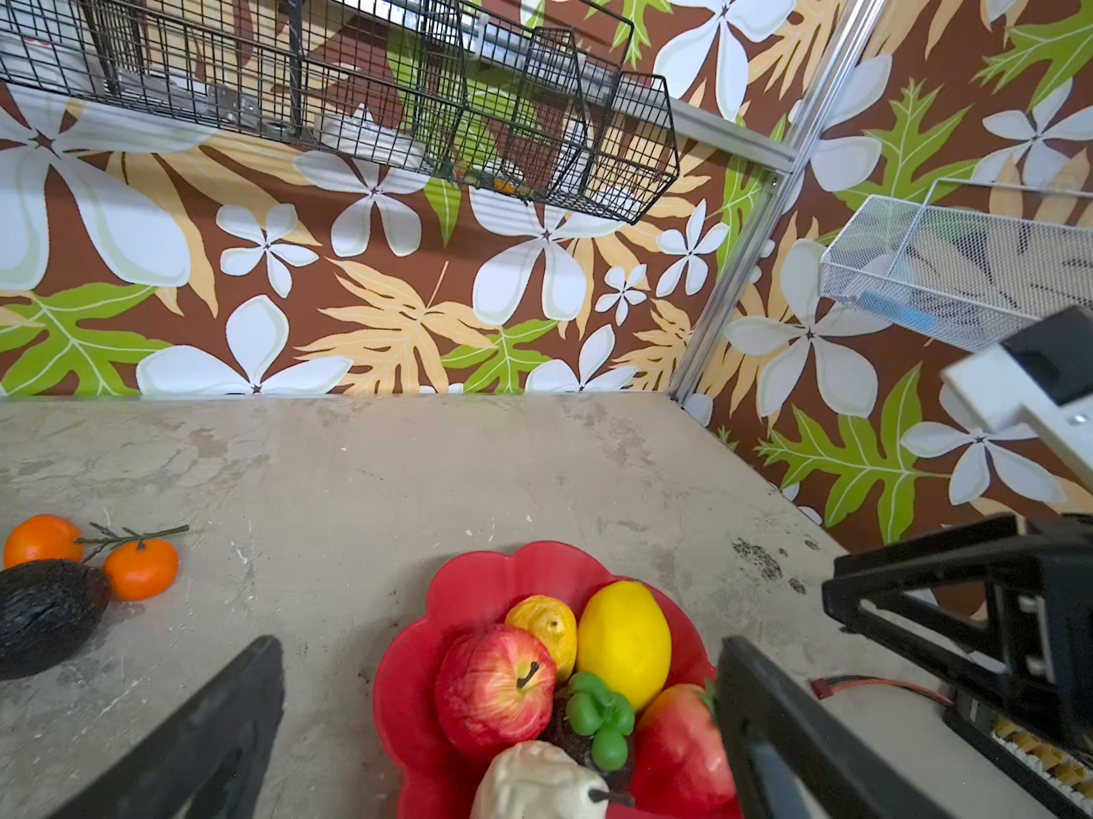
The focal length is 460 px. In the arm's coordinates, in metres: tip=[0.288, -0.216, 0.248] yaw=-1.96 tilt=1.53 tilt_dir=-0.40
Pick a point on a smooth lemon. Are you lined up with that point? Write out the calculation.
Smooth lemon: pixel (623, 635)
Where the gripper would land if lowered straight down: below the image
Offset right in the image ≈ 0.137 m
Offset up in the image ≈ 0.150 m
Image right, in the arm's axes = (cos(yaw), sin(yaw)) = (cos(-1.96), sin(-1.96)) = (-0.379, -0.925)
Image up, in the arm's axes = (-sin(yaw), cos(yaw)) = (0.925, -0.379)
Move = offset right · image right + offset up · image up = 0.137 · (-0.379, -0.925) + 0.150 · (0.925, -0.379) = (0.087, -0.184) m
Goal = tip + move = (0.288, -0.216) + (0.087, -0.184) = (0.375, -0.400) m
Distance to move = √(0.087² + (-0.184)²) = 0.204 m
Lined up (within 0.02 m)? 0.204 ≥ 0.02, so no
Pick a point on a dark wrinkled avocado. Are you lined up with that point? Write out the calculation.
Dark wrinkled avocado: pixel (26, 618)
Where the gripper would land if lowered straight down: below the image
Offset right in the image ≈ -0.214 m
Offset up in the image ≈ 0.111 m
Image right, in the arm's axes = (cos(yaw), sin(yaw)) = (cos(-1.96), sin(-1.96)) = (-0.379, -0.925)
Image up, in the arm's axes = (-sin(yaw), cos(yaw)) = (0.925, -0.379)
Move = offset right · image right + offset up · image up = -0.214 · (-0.379, -0.925) + 0.111 · (0.925, -0.379) = (0.184, 0.156) m
Goal = tip + move = (0.288, -0.216) + (0.184, 0.156) = (0.472, -0.060) m
Distance to move = √(0.184² + 0.156²) = 0.241 m
Lined up (within 0.02 m)? 0.241 ≥ 0.02, so no
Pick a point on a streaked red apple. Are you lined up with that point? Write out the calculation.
Streaked red apple: pixel (496, 680)
Where the gripper would land if lowered straight down: below the image
Offset right in the image ≈ 0.043 m
Offset up in the image ≈ 0.101 m
Image right, in the arm's axes = (cos(yaw), sin(yaw)) = (cos(-1.96), sin(-1.96)) = (-0.379, -0.925)
Image up, in the arm's axes = (-sin(yaw), cos(yaw)) = (0.925, -0.379)
Move = offset right · image right + offset up · image up = 0.043 · (-0.379, -0.925) + 0.101 · (0.925, -0.379) = (0.077, -0.078) m
Goal = tip + move = (0.288, -0.216) + (0.077, -0.078) = (0.365, -0.294) m
Distance to move = √(0.077² + (-0.078)²) = 0.110 m
Lined up (within 0.02 m)? 0.110 ≥ 0.02, so no
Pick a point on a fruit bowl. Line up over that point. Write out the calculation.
Fruit bowl: pixel (482, 584)
Where the gripper would land if lowered straight down: below the image
Offset right in the image ≈ 0.041 m
Offset up in the image ≈ 0.193 m
Image right, in the arm's axes = (cos(yaw), sin(yaw)) = (cos(-1.96), sin(-1.96)) = (-0.379, -0.925)
Image up, in the arm's axes = (-sin(yaw), cos(yaw)) = (0.925, -0.379)
Move = offset right · image right + offset up · image up = 0.041 · (-0.379, -0.925) + 0.193 · (0.925, -0.379) = (0.163, -0.111) m
Goal = tip + move = (0.288, -0.216) + (0.163, -0.111) = (0.451, -0.327) m
Distance to move = √(0.163² + (-0.111)²) = 0.197 m
Lined up before moving (within 0.02 m)? 0.197 ≥ 0.02, so no
